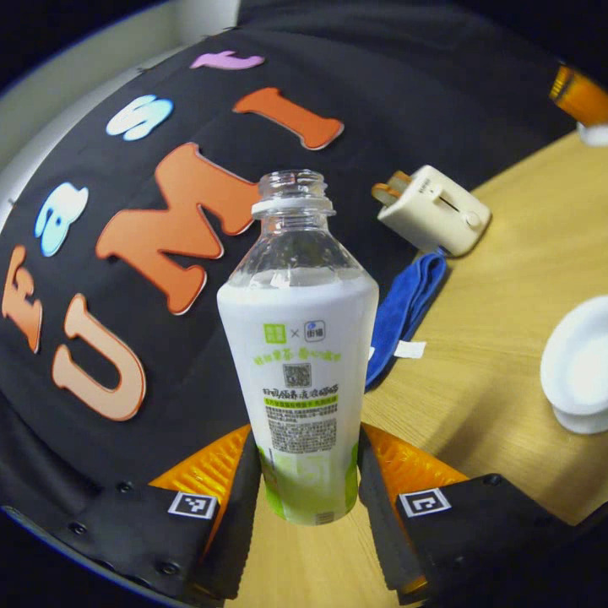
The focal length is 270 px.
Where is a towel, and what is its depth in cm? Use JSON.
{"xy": [403, 306], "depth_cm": 46.4}
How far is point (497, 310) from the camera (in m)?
0.28
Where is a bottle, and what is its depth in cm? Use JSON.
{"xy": [298, 294], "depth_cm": 7.9}
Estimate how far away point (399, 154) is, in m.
0.50
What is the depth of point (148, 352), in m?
0.51
